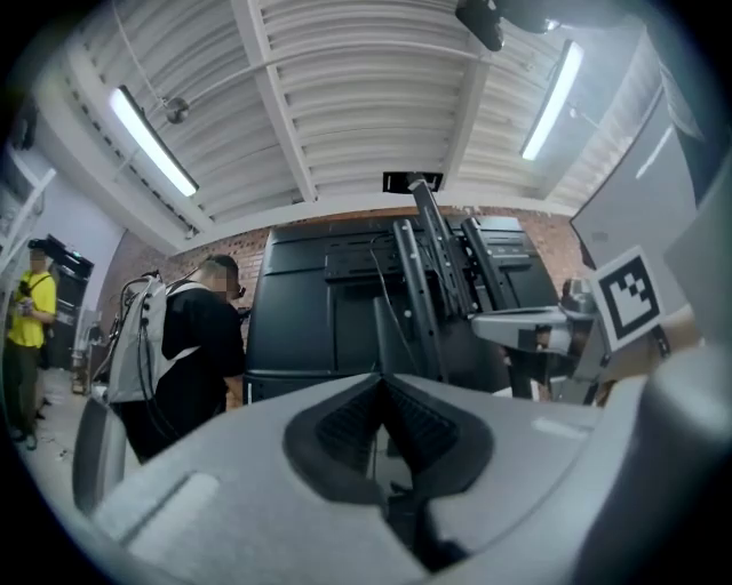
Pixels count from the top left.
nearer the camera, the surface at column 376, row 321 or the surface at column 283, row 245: The surface at column 376, row 321.
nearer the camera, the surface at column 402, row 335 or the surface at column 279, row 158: The surface at column 402, row 335.
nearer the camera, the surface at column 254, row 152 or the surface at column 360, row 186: The surface at column 254, row 152.
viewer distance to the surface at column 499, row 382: 34.4 centimetres.
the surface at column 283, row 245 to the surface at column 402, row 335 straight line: 52.1 centimetres.
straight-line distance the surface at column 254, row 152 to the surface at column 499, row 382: 219.9 centimetres.
